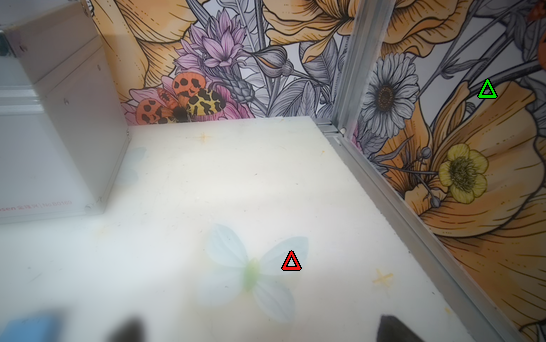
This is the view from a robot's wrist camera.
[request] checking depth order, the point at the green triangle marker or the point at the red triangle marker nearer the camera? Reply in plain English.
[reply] That would be the point at the red triangle marker.
